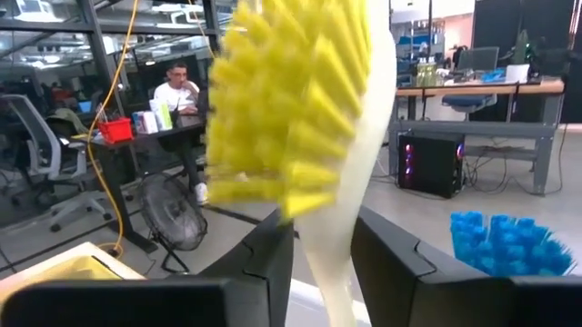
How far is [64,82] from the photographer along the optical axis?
9.339 ft

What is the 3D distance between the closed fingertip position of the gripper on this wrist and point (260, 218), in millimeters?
2298

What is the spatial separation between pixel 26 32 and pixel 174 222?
2437 mm

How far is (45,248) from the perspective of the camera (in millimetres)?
2169

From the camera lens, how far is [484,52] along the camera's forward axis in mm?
2875

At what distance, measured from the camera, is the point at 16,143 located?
251.6 centimetres

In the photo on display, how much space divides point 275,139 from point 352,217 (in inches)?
1.38

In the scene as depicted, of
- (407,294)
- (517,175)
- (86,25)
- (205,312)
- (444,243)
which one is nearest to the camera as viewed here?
(205,312)

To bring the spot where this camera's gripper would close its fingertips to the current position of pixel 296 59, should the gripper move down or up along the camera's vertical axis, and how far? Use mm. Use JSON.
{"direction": "up", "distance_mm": 46}

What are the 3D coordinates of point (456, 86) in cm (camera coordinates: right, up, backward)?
(123.9, 59.2, -226.8)

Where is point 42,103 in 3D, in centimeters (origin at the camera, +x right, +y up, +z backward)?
(-236.1, 55.6, -269.7)

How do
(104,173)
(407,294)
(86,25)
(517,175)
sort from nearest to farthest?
(407,294) → (104,173) → (517,175) → (86,25)

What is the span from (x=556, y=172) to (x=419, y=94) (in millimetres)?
1445

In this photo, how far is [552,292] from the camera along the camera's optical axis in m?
0.04

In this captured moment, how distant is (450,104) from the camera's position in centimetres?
306.4

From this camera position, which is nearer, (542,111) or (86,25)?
(542,111)

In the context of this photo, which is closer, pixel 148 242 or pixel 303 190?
pixel 303 190

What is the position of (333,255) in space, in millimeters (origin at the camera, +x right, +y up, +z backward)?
(13, -32, -102)

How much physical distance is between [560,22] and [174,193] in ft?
13.19

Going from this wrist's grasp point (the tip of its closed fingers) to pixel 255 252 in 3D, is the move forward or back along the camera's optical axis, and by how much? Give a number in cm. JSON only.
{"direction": "back", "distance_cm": 4.1}

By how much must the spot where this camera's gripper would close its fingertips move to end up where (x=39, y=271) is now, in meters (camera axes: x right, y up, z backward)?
(-0.366, -0.131, -0.292)

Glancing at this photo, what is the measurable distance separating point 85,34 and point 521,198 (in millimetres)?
4225

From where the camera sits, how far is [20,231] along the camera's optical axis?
247.3cm

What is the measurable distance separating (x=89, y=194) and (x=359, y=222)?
129.13 inches

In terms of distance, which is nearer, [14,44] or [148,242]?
[148,242]

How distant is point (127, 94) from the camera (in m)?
3.02

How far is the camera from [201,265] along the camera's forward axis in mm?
1815
